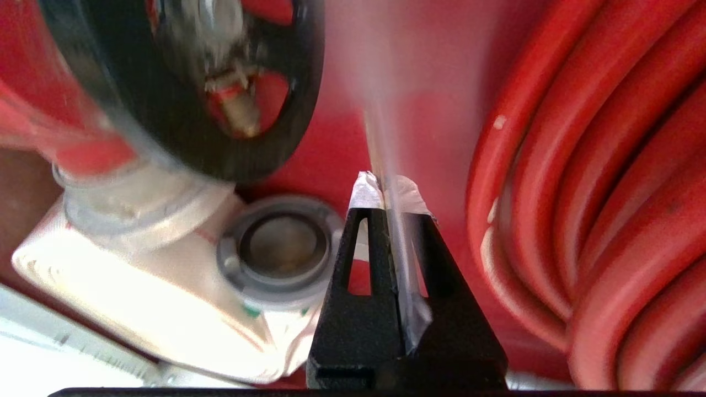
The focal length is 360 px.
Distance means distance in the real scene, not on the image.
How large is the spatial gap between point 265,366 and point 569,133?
34.6 centimetres

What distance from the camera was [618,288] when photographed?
0.421ft

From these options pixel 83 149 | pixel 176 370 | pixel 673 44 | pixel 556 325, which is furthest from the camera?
pixel 176 370

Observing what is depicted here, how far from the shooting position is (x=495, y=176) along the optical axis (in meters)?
0.174

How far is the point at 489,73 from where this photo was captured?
7.85 inches

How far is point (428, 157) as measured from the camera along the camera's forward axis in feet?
0.829

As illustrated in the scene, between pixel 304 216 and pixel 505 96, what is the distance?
0.626 feet

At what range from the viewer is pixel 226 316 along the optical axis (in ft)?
0.940

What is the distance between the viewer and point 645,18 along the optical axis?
11.4 centimetres

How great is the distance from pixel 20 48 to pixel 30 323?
0.290 m

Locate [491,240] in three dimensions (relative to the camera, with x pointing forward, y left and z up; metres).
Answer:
(0.208, -0.077, -0.023)

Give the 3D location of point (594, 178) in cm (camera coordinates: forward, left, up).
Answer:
(14.8, -9.7, 0.9)

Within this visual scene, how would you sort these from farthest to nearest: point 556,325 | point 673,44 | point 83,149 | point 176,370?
point 176,370 → point 556,325 → point 83,149 → point 673,44

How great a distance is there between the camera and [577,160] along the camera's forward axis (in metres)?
0.151

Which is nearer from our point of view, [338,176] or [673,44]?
[673,44]

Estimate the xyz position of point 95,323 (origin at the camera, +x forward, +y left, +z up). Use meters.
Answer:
(0.357, 0.261, -0.124)

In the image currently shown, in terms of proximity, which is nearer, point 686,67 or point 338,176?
point 686,67

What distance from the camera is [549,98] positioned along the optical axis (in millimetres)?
141

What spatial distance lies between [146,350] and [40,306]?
133mm

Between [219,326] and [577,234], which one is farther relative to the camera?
[219,326]

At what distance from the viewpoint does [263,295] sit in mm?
259

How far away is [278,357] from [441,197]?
0.719 ft

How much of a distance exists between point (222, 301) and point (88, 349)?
0.185 meters
